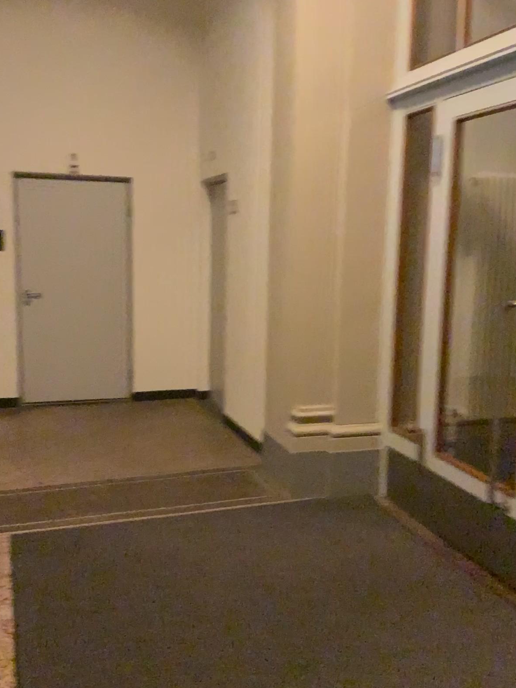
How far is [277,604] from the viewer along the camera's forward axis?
9.40 ft

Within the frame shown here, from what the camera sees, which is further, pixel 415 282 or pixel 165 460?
pixel 165 460

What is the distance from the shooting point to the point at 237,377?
196 inches

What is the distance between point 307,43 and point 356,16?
33 centimetres

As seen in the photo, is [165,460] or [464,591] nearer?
[464,591]

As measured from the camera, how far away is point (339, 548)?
11.1 feet

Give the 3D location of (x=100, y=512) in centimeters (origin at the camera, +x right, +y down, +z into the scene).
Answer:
(-84, 90, 373)

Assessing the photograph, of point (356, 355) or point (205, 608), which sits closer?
point (205, 608)

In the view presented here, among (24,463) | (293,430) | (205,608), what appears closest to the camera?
(205,608)

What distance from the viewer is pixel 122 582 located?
3.00m

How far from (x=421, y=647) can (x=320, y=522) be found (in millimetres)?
1165

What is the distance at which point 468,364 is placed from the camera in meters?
4.32

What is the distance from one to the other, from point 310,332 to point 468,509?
1.30 m

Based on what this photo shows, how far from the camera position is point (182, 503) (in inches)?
155

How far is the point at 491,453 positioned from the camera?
4.00 meters

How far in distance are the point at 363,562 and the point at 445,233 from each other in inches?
71.7

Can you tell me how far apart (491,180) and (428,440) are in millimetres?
1650

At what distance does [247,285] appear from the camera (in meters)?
4.67

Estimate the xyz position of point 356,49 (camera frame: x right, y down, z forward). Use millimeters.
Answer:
(545, -1632, 3867)

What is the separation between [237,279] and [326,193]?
1234 millimetres

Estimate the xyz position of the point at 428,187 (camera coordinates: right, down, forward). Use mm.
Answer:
(968, -888, 3981)

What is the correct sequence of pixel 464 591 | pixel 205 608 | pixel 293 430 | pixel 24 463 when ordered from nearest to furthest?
pixel 205 608 < pixel 464 591 < pixel 293 430 < pixel 24 463

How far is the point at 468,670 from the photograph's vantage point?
8.10ft
